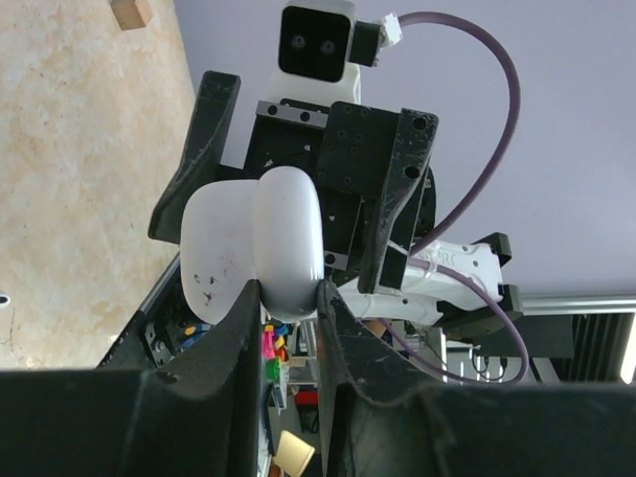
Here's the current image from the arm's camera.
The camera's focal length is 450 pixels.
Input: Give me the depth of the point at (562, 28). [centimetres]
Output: 66.4 cm
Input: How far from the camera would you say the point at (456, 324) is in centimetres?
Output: 52.3 cm
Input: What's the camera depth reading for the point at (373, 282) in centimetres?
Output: 18.7 cm
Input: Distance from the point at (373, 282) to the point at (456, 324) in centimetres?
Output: 37.0 cm
